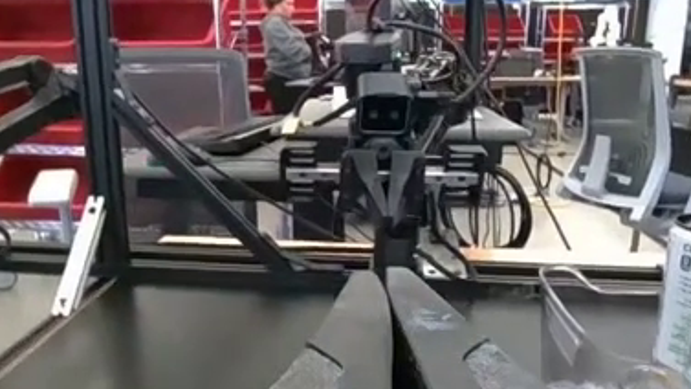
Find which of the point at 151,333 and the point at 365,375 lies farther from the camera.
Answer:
The point at 151,333
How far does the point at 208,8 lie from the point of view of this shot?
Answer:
2.43 m
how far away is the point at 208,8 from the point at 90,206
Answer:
1.90 m
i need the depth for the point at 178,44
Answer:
2.45 m
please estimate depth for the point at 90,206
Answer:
0.72 m
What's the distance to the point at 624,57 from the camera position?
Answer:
2.60 m
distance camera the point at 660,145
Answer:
2.41 m
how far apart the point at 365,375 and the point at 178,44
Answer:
2.57 m
